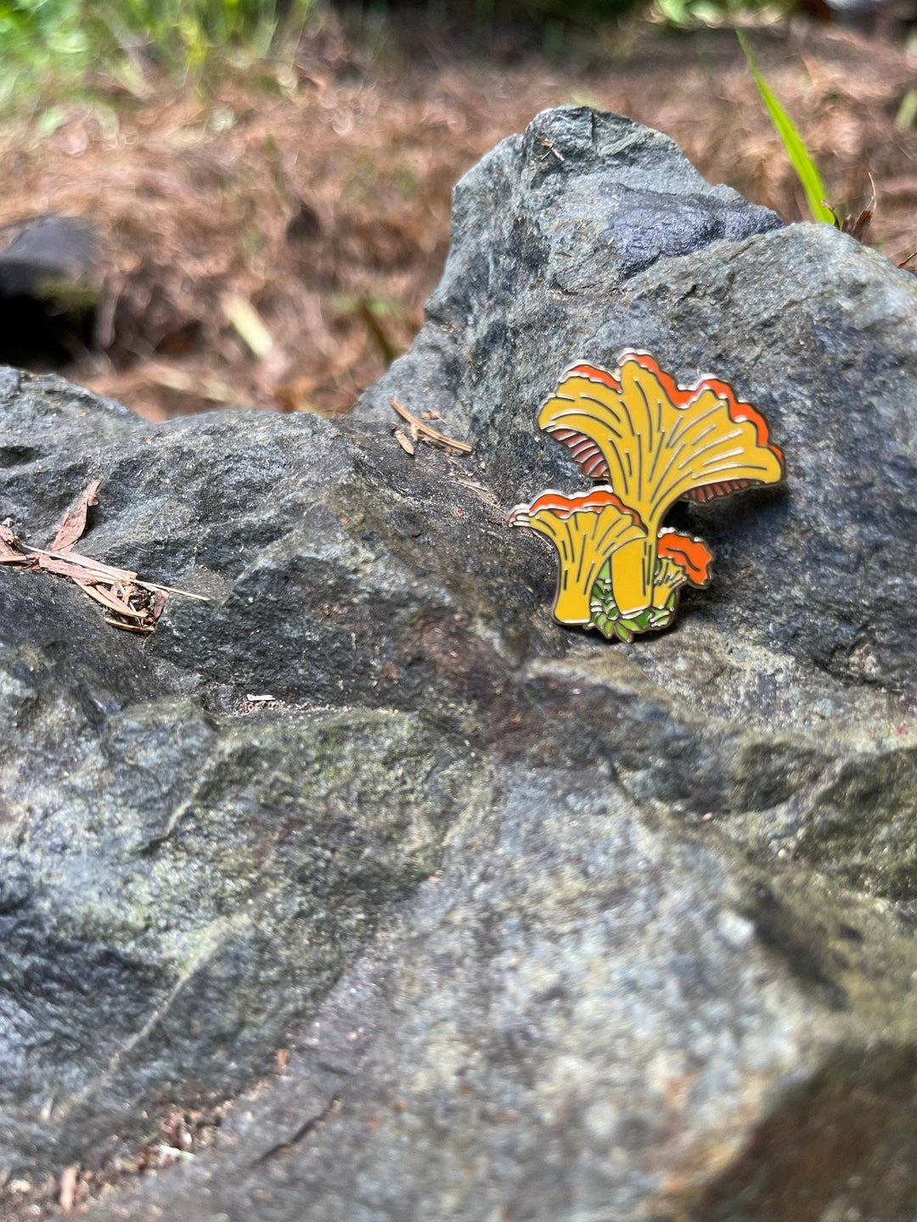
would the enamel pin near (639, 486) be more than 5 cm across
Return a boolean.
false
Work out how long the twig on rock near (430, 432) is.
Tip to tip, the twig on rock near (430, 432) measures about 1.4 cm.
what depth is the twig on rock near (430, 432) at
The camera sees the twig on rock near (430, 432) at a depth of 23.1 cm.
